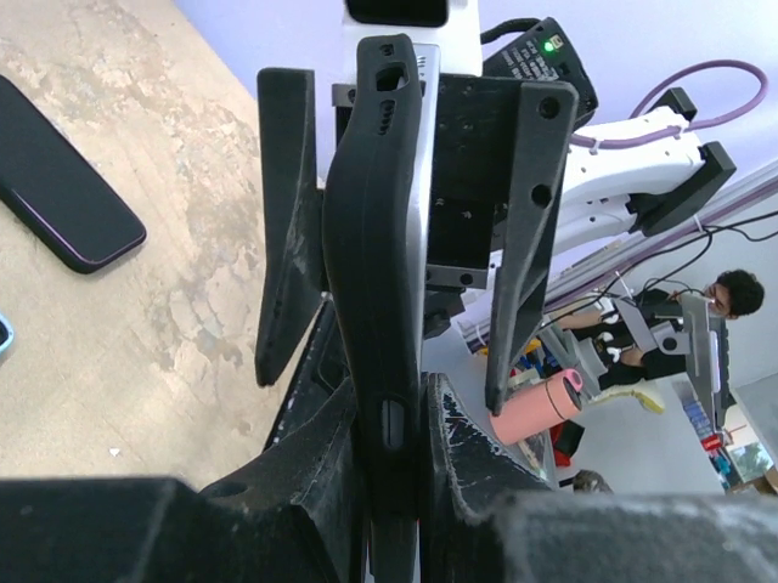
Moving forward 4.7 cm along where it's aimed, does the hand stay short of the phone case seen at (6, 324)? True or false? true
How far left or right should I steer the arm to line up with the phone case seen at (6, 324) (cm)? 22.9 to the left
